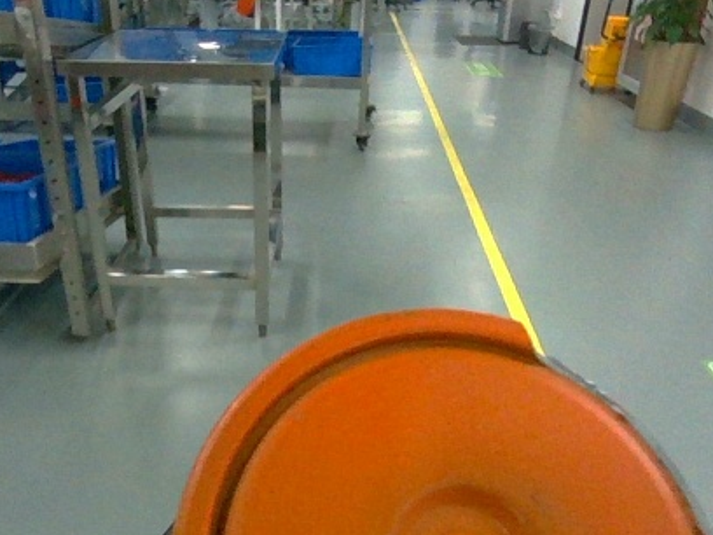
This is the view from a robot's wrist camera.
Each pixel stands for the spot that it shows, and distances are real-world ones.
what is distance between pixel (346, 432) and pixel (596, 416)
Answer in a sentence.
That's roughly 2.5 cm.
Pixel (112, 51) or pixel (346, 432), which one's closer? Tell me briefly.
Pixel (346, 432), I think.
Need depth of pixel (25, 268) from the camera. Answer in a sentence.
I'd say 175.7 cm.
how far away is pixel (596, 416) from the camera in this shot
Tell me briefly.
7.1 cm, roughly.
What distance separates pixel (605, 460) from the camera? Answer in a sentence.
That's 7.0 cm.
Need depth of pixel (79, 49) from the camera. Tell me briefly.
Looks like 188.8 cm.
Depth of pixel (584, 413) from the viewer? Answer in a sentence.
I'd estimate 7.1 cm.
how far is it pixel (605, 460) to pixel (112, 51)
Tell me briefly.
Roughly 202.4 cm.
